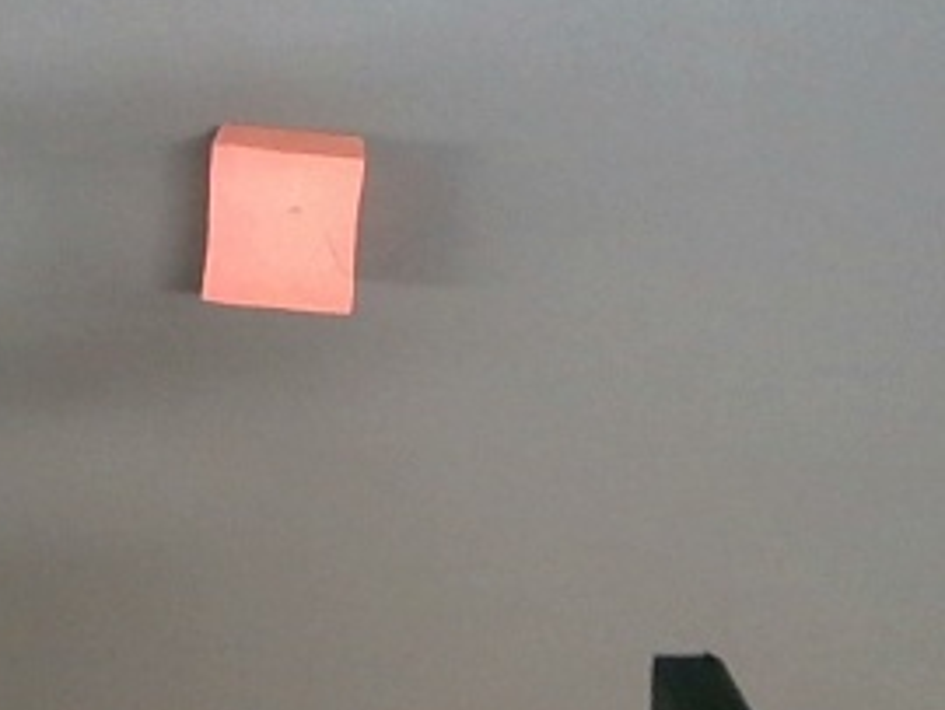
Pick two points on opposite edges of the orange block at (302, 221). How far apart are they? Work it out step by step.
Real size ≈ 5.6 cm
Edges: (210, 213), (356, 226)
Size in pixels = √((356 − 210)² + (226 − 213)²) = 147 px
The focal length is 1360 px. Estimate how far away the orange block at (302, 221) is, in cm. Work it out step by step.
Distance from the camera = focal length × real size / size in pixels = 1360 × 5.6 / 147 = 51.8 cm
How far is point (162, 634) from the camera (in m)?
0.613
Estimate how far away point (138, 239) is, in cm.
58.3
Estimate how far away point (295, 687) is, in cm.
61.7
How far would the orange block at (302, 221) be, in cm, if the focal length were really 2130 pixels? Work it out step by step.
Distance from the camera = focal length × real size / size in pixels = 2130 × 5.6 / 147 = 81.1 cm
